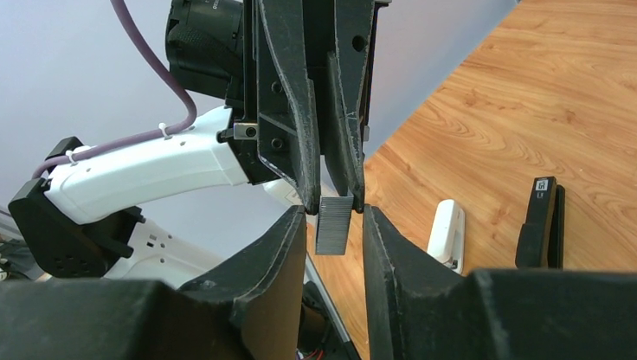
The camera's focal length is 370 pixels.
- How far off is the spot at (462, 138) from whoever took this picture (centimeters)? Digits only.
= 64
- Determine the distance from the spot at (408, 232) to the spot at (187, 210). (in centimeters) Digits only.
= 45
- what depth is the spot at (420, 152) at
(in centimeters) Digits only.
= 69
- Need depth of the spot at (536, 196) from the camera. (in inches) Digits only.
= 18
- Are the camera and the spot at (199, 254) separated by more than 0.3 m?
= Yes.
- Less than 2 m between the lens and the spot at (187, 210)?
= Yes.
